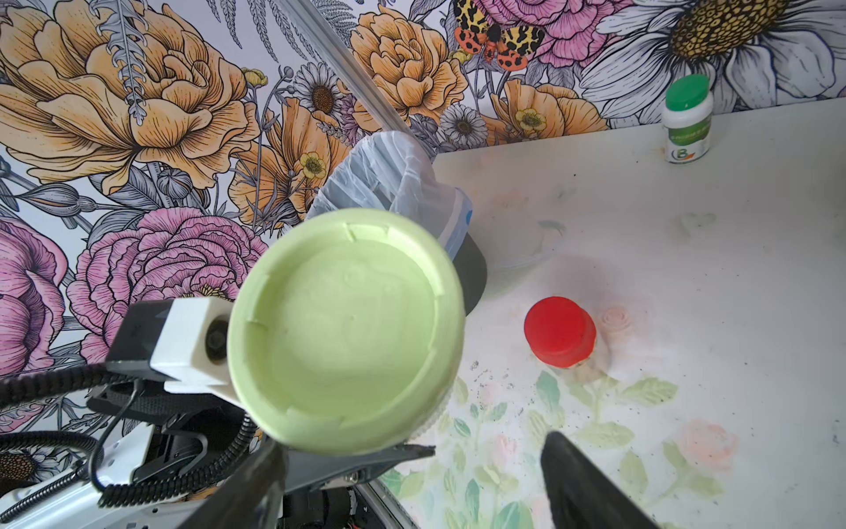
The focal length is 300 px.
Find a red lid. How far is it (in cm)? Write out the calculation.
Pixel: (559, 327)
Edge pixels: (530, 346), (589, 316)
Apparent size = sqrt((589 - 530)**2 + (346 - 316)**2) = 66 px
Actual size ~ 6.8 cm
Distance from the camera = focal length * actual size / apparent size = 300 * 6.8 / 66 = 30.9 cm
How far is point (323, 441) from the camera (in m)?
0.08
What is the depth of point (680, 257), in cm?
39.0
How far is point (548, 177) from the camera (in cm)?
56.8
